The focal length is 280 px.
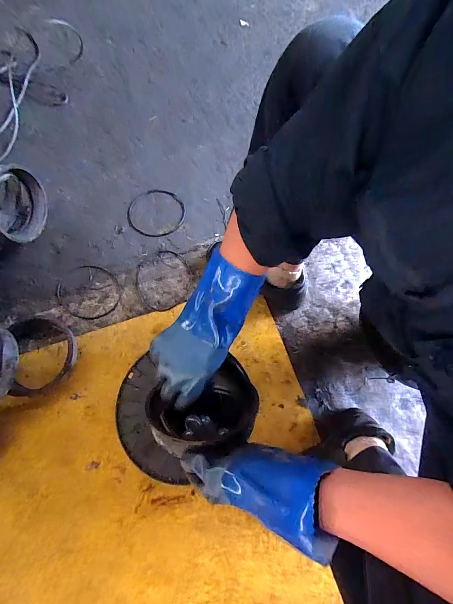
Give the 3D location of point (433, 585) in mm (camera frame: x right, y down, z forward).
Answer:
(158, 216, 217)

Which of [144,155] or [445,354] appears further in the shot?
[144,155]

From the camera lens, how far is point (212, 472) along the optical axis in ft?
1.099

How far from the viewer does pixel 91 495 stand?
0.561 metres

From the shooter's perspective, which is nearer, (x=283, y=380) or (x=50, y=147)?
(x=283, y=380)

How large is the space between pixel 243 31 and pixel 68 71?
59.3cm

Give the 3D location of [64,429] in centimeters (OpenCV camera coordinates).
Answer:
(-34.6, 27.3, 60.6)

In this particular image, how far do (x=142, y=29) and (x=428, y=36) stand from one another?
127.3 centimetres

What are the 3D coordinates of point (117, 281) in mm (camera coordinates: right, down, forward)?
(-276, -51, 715)

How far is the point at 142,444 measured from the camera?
506 mm

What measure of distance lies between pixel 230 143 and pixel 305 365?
2.245 feet

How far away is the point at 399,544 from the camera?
23.0 centimetres

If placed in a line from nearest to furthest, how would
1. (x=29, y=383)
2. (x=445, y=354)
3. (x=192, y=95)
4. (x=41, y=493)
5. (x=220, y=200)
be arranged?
1. (x=445, y=354)
2. (x=41, y=493)
3. (x=29, y=383)
4. (x=220, y=200)
5. (x=192, y=95)

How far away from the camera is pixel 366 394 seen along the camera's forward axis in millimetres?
633

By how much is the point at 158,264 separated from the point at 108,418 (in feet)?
1.239

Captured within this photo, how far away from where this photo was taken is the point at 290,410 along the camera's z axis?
619 millimetres

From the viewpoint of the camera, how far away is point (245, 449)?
0.355m

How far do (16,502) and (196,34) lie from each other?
1.460m

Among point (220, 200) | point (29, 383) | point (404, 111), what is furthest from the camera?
point (220, 200)

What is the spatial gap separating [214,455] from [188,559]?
313mm

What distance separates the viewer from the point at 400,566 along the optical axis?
232 mm

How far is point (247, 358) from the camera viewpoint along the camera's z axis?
664mm

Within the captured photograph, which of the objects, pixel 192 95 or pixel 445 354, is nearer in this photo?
pixel 445 354
